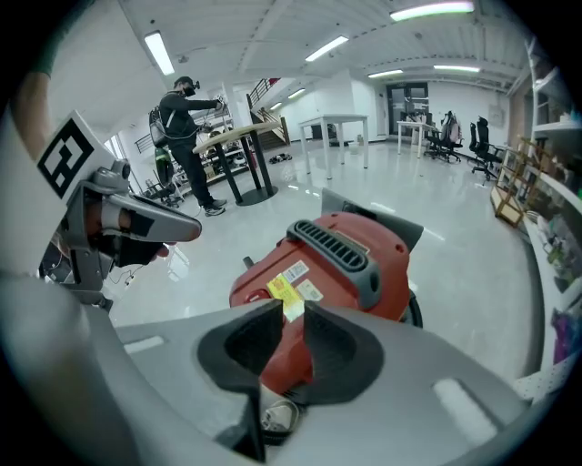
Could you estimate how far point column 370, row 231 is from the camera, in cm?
Approximately 18.2 cm
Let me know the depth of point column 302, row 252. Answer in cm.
Approximately 19.2 cm
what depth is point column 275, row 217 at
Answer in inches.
Approximately 46.2 in
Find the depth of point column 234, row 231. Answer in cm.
Approximately 113.8 cm
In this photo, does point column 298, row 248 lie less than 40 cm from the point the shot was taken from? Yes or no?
Yes
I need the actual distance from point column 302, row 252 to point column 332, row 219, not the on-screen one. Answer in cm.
Approximately 8.1 cm
